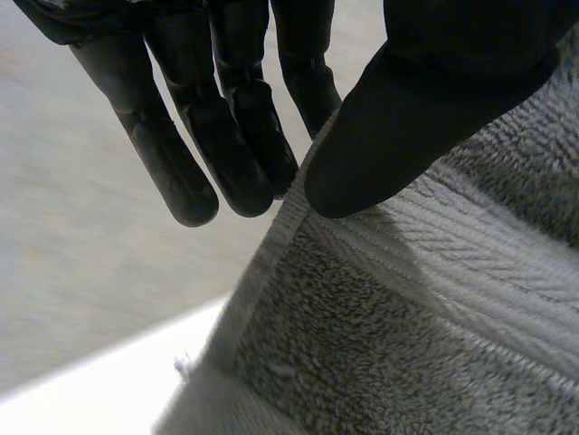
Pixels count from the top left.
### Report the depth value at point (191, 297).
Maybe 21.6 in.

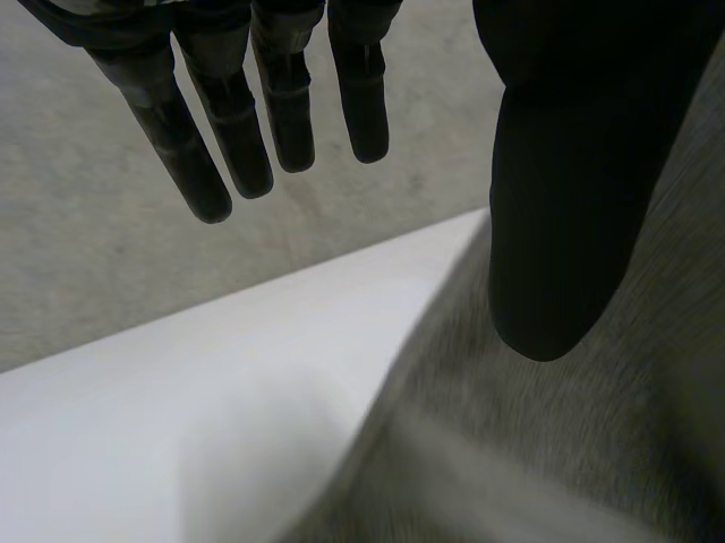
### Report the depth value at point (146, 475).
Maybe 16.4 in.

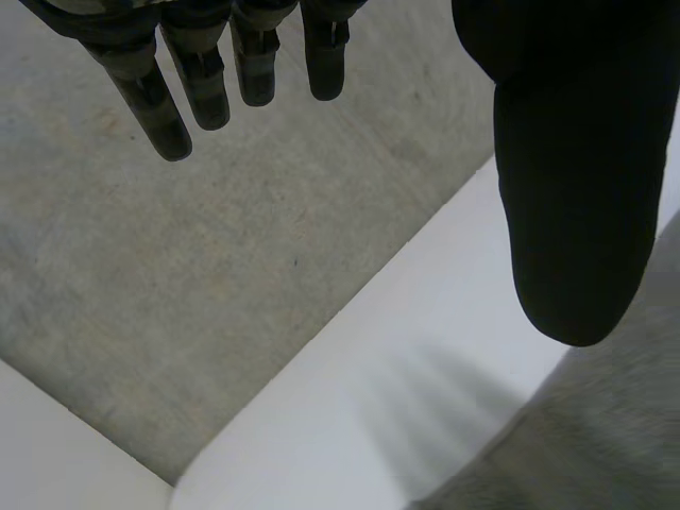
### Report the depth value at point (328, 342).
Maybe 22.6 in.

